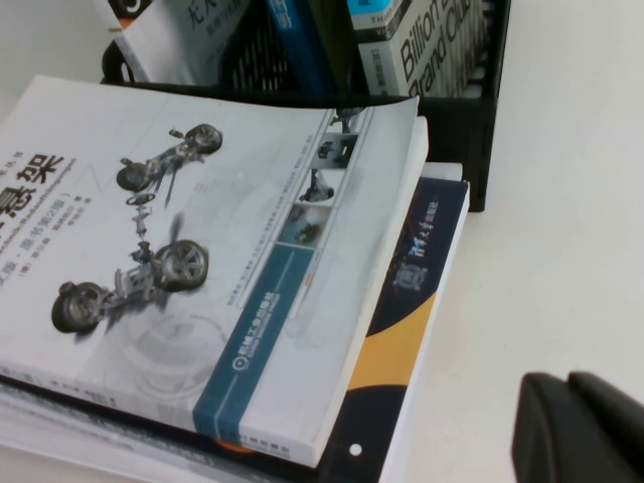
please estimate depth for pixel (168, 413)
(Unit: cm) ~25.2 cm
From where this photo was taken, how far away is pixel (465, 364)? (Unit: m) ~0.337 m
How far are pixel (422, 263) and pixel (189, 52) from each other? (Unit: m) ~0.255 m
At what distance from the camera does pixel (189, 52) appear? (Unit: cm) ~44.1 cm
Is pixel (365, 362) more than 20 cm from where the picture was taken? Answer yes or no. Yes
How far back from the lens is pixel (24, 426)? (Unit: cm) ~28.6 cm
